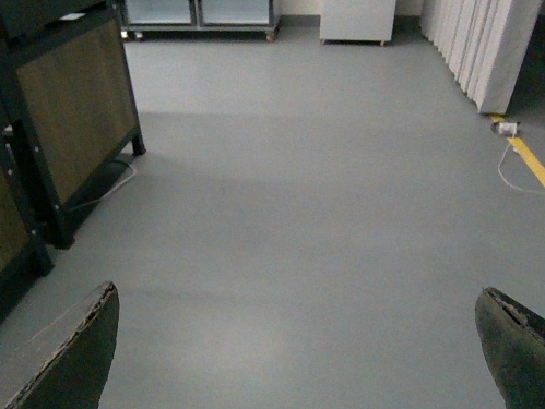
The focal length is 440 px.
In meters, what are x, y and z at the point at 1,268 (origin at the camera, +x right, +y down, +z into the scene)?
(-0.663, 0.158, 1.040)

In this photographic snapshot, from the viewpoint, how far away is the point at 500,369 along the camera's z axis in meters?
0.092

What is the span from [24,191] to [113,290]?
3.896 feet

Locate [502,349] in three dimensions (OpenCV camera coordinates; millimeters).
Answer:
(48, 30, 91)

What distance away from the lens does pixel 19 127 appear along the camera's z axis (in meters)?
1.085

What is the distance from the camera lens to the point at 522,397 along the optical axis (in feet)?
0.281

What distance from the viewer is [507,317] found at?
0.090m

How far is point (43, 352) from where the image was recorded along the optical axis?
0.073 metres

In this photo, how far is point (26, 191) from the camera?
117.3 cm

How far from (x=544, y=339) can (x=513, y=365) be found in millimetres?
10

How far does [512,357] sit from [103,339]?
83 mm

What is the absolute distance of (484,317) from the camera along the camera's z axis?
0.321 ft

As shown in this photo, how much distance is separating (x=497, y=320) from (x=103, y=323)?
83 mm

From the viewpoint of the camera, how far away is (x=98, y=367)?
88 mm
